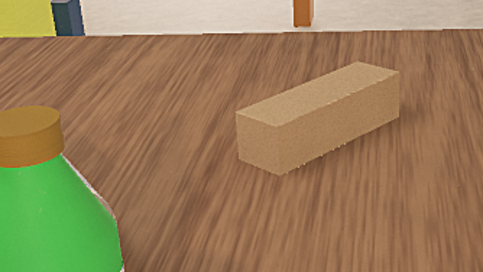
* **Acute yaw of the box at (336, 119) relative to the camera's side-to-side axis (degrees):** 43
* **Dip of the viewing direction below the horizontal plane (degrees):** 24
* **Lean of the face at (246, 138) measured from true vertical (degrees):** 0
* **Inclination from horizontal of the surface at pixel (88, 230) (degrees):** 63
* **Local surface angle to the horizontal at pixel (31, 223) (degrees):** 63
